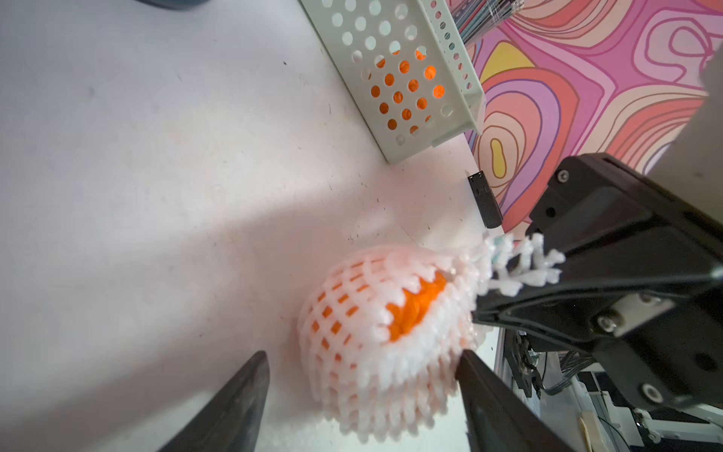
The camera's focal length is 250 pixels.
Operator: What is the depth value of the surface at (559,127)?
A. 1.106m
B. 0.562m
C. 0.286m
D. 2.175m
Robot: B. 0.562m
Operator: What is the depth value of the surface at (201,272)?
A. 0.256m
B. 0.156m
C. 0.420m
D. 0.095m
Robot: D. 0.095m
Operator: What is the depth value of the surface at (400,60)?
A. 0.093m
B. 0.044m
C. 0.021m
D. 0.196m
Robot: D. 0.196m
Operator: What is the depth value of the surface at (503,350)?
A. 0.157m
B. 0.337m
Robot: B. 0.337m
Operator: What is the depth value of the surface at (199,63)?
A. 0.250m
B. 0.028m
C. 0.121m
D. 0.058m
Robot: C. 0.121m
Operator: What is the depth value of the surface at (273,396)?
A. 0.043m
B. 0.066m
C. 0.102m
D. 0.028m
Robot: C. 0.102m
